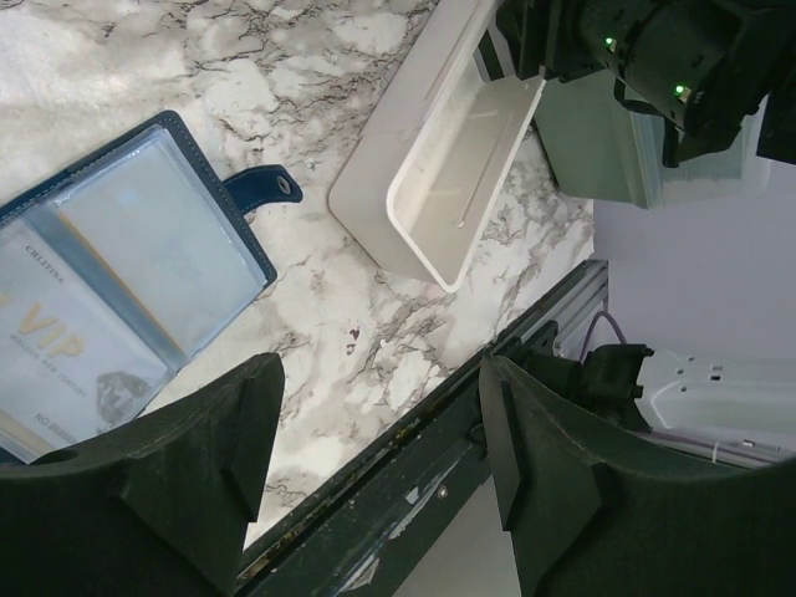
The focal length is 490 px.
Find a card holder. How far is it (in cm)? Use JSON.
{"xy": [131, 255], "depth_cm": 21.5}
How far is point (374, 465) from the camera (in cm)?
39.4
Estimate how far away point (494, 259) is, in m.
0.504
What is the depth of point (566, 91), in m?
0.465
